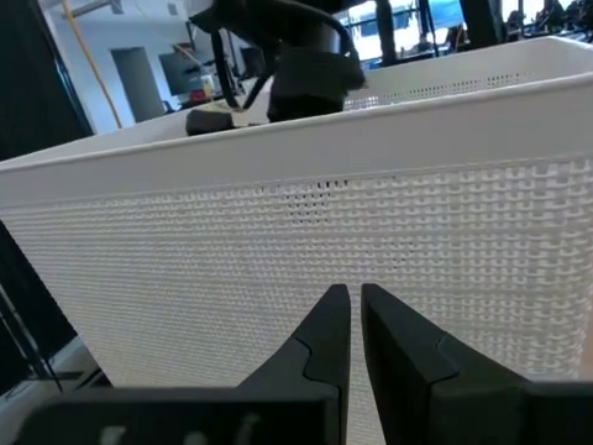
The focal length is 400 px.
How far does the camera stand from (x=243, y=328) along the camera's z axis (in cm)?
23.4

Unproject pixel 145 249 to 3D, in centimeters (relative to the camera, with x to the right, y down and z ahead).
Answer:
(-8.6, 1.5, 23.1)

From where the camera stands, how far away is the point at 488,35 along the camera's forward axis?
0.558 meters

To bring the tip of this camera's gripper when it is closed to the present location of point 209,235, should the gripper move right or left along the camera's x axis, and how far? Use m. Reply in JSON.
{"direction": "left", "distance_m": 0.059}

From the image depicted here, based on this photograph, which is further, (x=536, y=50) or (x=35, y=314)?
(x=35, y=314)

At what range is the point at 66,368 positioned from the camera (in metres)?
1.832

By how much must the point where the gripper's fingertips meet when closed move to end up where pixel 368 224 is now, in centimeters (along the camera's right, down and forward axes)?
(1.7, -1.9, 6.4)

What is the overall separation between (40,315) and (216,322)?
6.256ft

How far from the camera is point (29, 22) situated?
1758 mm

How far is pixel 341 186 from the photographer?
0.554ft

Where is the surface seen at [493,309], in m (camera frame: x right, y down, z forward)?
(0.086, 0.038, 0.170)

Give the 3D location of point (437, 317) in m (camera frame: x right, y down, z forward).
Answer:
(0.066, 0.044, 0.182)

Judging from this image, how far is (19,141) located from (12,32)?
44.6cm

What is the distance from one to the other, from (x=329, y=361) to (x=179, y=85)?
406.0 centimetres

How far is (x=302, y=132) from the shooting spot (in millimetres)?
163

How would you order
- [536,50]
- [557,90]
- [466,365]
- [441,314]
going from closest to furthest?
[466,365] < [557,90] < [441,314] < [536,50]

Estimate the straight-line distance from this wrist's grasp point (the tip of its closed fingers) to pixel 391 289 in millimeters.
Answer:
82

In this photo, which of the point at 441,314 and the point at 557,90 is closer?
the point at 557,90

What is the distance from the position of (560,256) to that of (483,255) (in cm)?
2.7

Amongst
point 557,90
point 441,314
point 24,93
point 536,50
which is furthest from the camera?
point 24,93

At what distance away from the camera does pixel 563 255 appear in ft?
0.487

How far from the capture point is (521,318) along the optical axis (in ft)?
0.548

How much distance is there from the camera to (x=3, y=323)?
5.397ft

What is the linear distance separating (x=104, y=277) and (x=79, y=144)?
0.144 m

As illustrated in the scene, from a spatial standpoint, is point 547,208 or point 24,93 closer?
point 547,208

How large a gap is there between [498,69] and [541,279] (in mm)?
271

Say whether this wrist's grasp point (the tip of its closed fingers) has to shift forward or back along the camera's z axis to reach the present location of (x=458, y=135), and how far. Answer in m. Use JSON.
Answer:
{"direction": "forward", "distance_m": 0.033}
